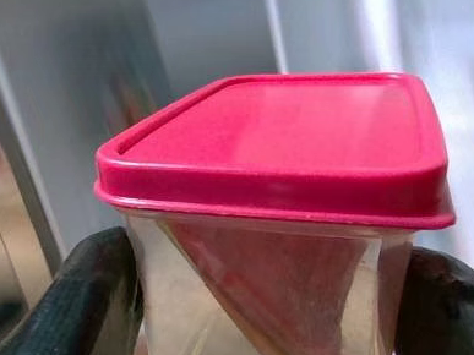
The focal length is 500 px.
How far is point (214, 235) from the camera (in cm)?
8.5
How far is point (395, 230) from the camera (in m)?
0.071
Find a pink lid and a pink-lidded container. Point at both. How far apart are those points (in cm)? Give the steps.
Pink lid: at (331, 148), depth ≈ 8.2 cm
Pink-lidded container: at (273, 196), depth ≈ 7.4 cm
Gap across the image ≈ 1.3 cm
Depth gap = 8.2 − 7.4 = 0.8 cm
Total distance = √(gap across the image² + depth gap²) = √(1.3² + 0.8²) = 1.5 cm
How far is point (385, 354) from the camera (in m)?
0.092
